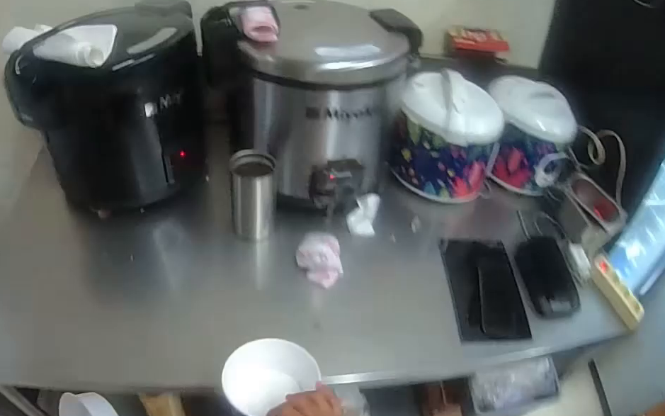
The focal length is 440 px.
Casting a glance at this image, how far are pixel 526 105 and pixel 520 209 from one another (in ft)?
0.815

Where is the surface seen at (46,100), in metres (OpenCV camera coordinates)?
(-0.497, -0.208, 0.649)

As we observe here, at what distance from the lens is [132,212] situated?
944mm

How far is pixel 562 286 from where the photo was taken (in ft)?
2.819

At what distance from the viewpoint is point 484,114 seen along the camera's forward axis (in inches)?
35.78

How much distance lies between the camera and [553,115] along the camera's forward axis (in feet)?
3.266

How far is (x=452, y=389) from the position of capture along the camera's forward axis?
1.108 metres

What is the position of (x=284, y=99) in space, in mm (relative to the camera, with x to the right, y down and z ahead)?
(-86, -207, 823)

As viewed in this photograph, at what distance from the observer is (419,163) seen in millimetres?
962

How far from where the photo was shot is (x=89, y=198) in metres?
0.871

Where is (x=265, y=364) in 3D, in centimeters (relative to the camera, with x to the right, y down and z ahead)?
(-8.4, 21.2, 56.2)

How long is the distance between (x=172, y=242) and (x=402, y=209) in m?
0.554

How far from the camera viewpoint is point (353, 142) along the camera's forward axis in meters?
0.876

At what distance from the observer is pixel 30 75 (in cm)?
59.4
